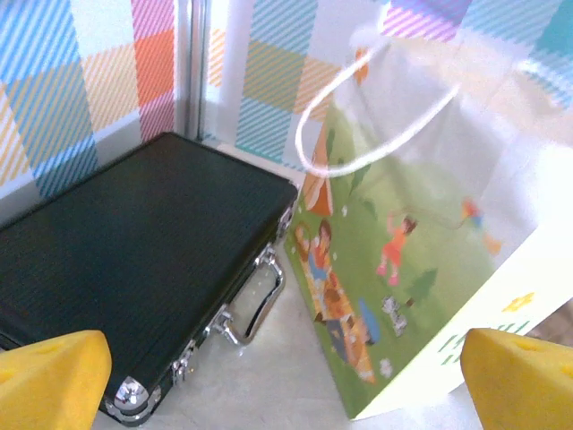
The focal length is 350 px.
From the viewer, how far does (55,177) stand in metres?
0.38

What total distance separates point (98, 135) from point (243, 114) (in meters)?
0.23

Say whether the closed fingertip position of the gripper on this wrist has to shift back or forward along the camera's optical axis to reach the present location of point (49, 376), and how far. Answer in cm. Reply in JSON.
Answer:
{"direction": "back", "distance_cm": 2.1}

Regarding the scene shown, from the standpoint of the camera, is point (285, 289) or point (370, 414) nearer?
point (370, 414)

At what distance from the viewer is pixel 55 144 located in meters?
0.37

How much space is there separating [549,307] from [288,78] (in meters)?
0.43

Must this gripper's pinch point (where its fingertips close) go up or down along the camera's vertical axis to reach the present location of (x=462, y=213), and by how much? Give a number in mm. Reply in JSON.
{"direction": "up", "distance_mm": 37}

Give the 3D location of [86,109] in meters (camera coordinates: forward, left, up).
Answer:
(0.390, 0.218, 0.119)

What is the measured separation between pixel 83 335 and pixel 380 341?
0.734 ft

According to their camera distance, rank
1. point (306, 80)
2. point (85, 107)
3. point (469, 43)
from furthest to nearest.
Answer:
point (306, 80) → point (469, 43) → point (85, 107)

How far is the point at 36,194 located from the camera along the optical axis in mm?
368

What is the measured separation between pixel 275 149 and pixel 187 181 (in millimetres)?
234

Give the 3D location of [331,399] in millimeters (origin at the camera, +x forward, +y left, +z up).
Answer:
(314, -45, -164)

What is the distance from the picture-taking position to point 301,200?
15.44 inches

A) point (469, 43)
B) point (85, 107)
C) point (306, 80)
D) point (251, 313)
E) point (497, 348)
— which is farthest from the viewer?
point (306, 80)

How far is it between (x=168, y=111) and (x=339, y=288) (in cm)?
40.8

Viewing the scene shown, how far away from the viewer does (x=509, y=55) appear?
41.9 centimetres

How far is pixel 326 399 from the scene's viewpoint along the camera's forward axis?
12.32 inches

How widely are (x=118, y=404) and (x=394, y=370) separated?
188 mm

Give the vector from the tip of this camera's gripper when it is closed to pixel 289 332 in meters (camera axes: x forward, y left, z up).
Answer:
(0.262, -0.008, -0.083)

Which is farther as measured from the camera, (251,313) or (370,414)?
(251,313)

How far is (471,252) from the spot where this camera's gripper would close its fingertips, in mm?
135

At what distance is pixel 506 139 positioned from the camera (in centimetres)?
15.2

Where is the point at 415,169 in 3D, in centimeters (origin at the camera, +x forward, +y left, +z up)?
(21.3, -8.2, 2.8)

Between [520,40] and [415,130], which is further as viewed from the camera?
[520,40]

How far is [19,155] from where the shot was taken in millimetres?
331

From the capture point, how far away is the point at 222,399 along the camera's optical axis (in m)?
0.29
